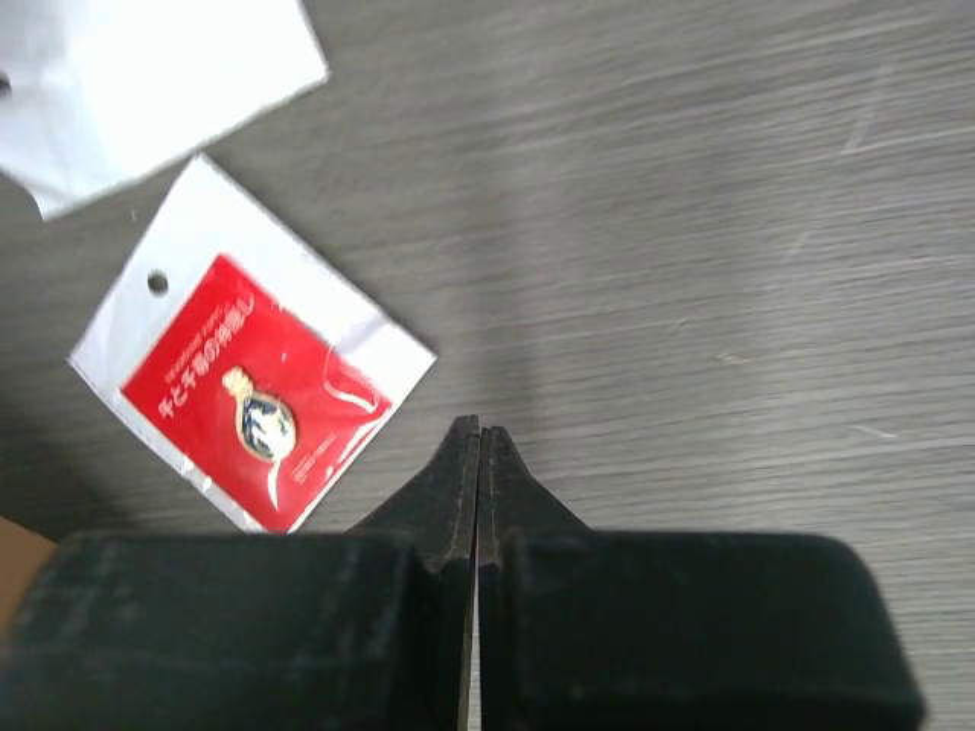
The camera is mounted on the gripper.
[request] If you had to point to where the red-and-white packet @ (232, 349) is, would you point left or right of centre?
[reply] Left.
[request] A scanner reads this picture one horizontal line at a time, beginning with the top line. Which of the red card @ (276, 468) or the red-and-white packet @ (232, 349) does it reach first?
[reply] The red-and-white packet.
